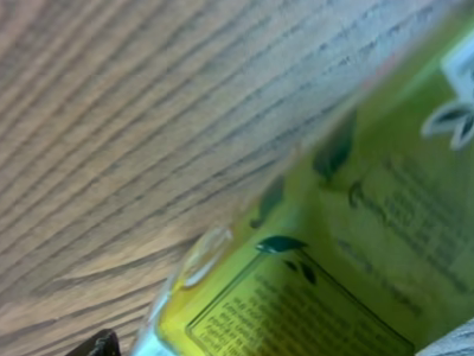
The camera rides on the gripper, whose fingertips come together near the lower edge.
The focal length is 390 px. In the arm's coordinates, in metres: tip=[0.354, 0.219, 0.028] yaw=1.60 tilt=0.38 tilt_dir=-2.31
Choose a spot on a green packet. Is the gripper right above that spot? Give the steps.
Green packet: at (454, 186)
Where the gripper would land: (238, 351)
Gap right in the picture ≈ 0.039 m
Gap up in the picture ≈ 0.044 m
Picture right, in the arm's axes = (cos(yaw), sin(yaw)) = (cos(1.60), sin(1.60)) = (-0.029, 1.000)
Picture up, in the arm's axes = (-sin(yaw), cos(yaw)) = (-1.000, -0.029)
Move = gap right × picture right + gap up × picture up = 0.039 × (-0.029, 1.000) + 0.044 × (-1.000, -0.029) = (-0.045, 0.038) m
Target = tip + move = (0.354, 0.219) + (-0.045, 0.038) = (0.309, 0.257) m
Length of the move = √((-0.045)² + 0.038²) = 0.059 m
Lined up (within 0.02 m)? 0.059 ≥ 0.02, so no
